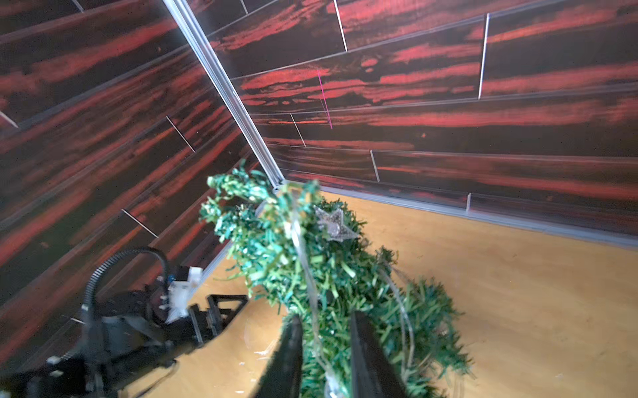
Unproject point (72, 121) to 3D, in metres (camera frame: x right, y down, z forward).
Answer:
(-0.549, -0.156, 0.487)

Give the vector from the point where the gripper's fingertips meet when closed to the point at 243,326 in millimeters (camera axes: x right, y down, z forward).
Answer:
(-192, 240, 442)

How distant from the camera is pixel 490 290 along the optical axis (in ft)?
1.364

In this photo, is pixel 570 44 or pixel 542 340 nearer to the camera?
pixel 570 44

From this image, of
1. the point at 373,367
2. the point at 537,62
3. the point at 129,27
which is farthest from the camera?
the point at 129,27

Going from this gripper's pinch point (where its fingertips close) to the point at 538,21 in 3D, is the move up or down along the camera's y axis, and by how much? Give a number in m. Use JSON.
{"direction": "up", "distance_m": 0.264}

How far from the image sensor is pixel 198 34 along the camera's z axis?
0.631 meters

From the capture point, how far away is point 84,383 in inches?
11.32

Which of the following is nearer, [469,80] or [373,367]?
[373,367]

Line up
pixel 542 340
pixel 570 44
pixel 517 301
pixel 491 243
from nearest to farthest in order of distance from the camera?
pixel 570 44
pixel 542 340
pixel 517 301
pixel 491 243

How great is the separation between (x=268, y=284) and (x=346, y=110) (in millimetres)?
493

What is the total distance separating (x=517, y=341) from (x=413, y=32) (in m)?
0.496

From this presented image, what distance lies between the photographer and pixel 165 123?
625 millimetres

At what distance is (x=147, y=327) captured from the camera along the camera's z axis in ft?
1.048

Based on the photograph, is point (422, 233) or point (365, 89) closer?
point (365, 89)

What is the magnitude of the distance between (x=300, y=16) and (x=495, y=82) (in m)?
0.370

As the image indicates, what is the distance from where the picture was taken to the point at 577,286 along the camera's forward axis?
37.6 centimetres

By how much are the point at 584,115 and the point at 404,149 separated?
0.910ft

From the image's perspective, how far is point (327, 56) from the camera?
0.469m

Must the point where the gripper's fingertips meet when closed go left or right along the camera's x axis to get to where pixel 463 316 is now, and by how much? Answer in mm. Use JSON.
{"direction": "right", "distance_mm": 253}

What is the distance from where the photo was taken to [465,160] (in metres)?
0.469

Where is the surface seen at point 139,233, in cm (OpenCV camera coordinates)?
(-50.7, 9.2, 61.3)

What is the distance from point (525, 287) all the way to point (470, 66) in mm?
374

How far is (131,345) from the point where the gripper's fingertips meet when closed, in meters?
0.383

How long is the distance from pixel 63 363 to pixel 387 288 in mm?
423

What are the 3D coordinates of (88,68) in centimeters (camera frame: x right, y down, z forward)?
(-52.2, -26.8, 49.5)

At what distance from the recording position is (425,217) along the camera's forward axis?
0.569 m
